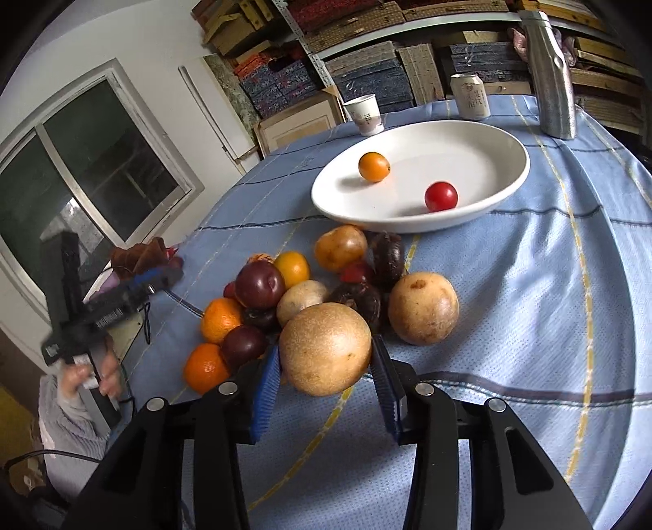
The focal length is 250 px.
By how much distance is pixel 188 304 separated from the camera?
32.4 centimetres

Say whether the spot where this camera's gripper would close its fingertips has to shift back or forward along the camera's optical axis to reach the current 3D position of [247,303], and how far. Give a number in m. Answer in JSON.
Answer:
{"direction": "forward", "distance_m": 0.057}

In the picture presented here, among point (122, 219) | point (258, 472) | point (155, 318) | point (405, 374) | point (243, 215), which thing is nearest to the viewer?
point (405, 374)

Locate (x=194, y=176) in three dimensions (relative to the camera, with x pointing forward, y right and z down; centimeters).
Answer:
(126.6, -79.3, -60.6)

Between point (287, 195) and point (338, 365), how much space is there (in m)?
0.368

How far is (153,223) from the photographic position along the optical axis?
1.163m

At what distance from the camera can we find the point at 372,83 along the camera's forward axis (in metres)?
1.033

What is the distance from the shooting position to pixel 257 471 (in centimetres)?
12.2

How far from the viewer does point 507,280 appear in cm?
13.5

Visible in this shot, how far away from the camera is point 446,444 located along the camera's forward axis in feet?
0.163

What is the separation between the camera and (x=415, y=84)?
95.4 centimetres

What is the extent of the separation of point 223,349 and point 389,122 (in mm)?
552

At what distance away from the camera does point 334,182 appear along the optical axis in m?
0.312

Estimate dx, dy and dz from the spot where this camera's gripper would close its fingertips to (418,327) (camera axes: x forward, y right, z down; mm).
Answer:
(3, 50, -9)

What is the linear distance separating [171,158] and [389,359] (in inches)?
64.05

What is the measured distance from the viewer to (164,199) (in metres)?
1.213

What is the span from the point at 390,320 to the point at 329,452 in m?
0.088

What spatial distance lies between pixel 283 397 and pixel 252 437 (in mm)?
104

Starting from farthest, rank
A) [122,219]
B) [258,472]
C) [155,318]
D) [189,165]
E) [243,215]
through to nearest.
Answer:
[189,165], [122,219], [243,215], [155,318], [258,472]

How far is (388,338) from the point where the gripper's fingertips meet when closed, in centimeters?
5.2

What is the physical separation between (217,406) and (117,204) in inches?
60.25

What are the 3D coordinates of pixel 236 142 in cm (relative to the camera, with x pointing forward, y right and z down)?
(142.8, -60.5, -90.3)

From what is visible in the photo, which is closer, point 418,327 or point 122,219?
point 418,327

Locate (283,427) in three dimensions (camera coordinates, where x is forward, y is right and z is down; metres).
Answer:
(0.143, -0.029, 0.099)

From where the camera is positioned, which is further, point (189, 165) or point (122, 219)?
point (189, 165)

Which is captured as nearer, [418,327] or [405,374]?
[405,374]

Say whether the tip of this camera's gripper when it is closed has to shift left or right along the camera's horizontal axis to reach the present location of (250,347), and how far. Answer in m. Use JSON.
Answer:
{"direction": "left", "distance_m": 0.058}
